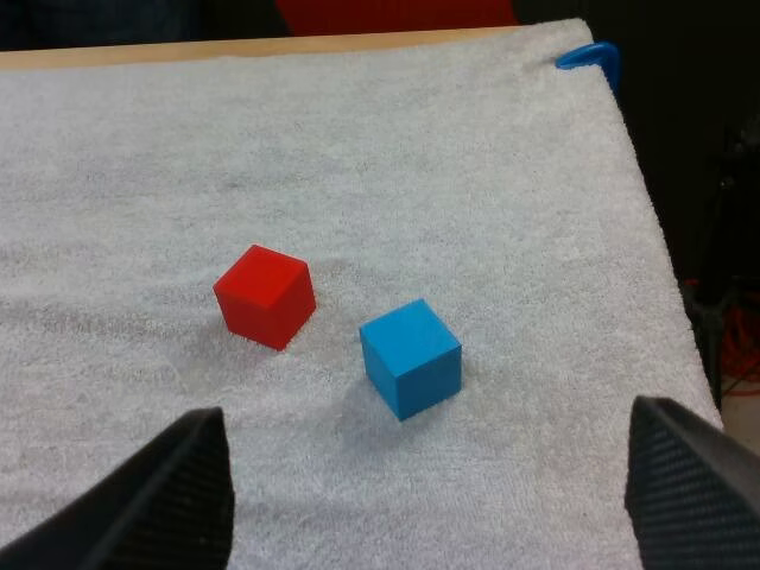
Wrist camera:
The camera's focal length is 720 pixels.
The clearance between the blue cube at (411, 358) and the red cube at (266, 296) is 2.0 inches.
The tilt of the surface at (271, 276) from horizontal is 1°.
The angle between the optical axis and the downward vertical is 45°.
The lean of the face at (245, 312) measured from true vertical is 5°.
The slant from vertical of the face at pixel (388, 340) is 88°.
